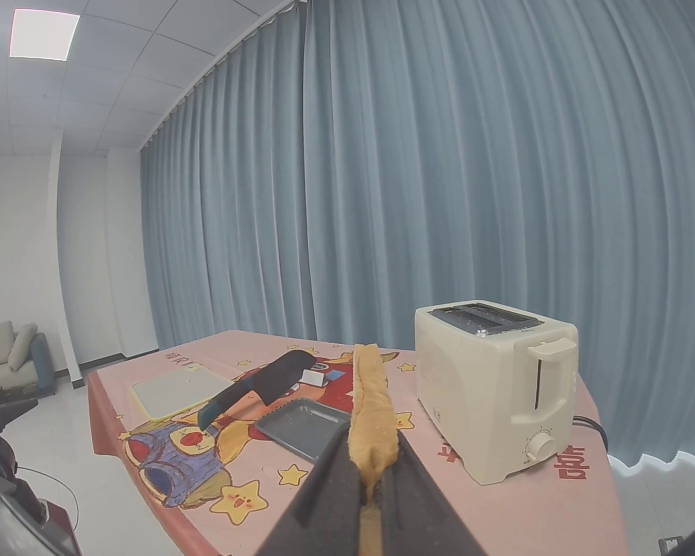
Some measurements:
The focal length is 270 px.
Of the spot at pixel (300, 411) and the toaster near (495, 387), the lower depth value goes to the toaster near (495, 387).
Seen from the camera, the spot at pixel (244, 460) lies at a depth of 0.305 m.
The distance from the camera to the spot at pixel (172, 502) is 0.220 m.
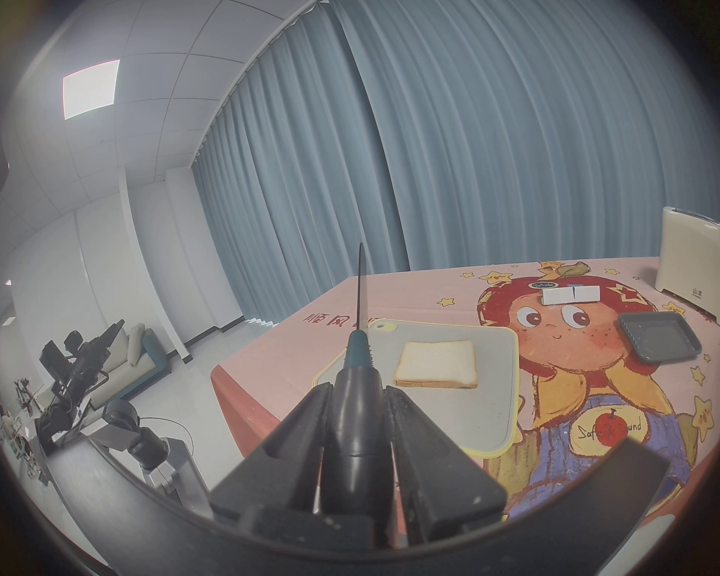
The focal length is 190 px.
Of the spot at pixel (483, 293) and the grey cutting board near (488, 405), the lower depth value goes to the grey cutting board near (488, 405).
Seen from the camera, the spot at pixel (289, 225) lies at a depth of 1.593 m.
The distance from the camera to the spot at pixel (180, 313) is 2.478 m.
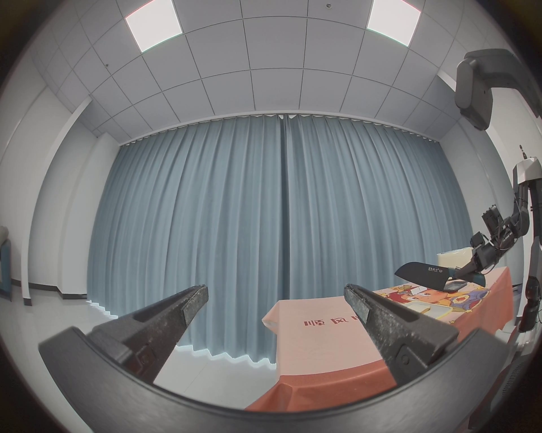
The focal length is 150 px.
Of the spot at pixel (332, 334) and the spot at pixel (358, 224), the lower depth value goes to the spot at pixel (332, 334).
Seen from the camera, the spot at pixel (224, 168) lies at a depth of 1.557 m.
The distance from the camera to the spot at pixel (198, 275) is 1.236 m.
